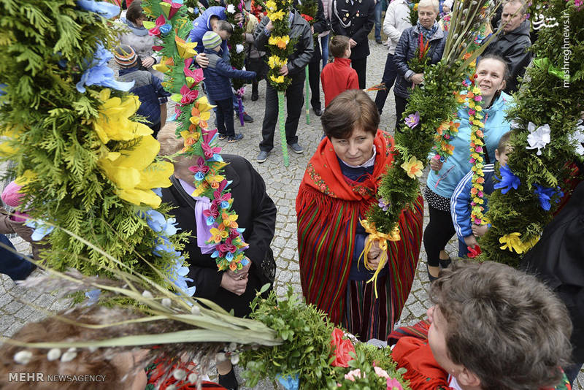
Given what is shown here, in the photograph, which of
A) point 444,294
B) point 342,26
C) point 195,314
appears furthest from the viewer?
point 342,26

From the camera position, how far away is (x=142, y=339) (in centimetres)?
80

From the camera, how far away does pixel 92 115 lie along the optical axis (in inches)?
38.3

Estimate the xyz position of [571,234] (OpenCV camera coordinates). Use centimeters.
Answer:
(149, 21, 173)

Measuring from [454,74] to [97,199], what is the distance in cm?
165

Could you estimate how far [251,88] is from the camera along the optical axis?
30.3ft

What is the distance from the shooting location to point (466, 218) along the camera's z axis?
3006mm

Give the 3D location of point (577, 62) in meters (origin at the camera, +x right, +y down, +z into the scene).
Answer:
(1.45, -0.67, 1.64)

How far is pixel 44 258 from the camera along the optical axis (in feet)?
3.44

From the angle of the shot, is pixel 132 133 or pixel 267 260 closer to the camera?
pixel 132 133

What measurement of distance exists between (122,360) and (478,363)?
1.24m

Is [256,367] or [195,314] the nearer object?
[195,314]

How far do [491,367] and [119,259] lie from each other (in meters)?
1.37

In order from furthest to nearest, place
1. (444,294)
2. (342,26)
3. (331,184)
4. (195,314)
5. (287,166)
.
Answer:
(342,26)
(287,166)
(331,184)
(444,294)
(195,314)

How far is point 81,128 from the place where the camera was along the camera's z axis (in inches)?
37.8

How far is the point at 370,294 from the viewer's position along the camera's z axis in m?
2.91

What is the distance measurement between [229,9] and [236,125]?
2351 mm

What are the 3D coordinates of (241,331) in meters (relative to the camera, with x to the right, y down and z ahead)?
(-0.17, 0.46, 1.08)

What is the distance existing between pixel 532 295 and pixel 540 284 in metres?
0.11

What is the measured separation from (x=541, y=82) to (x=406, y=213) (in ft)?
4.23

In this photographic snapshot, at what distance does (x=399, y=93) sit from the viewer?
19.3 feet

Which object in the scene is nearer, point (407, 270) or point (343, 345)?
point (343, 345)

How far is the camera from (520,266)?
2.09 meters
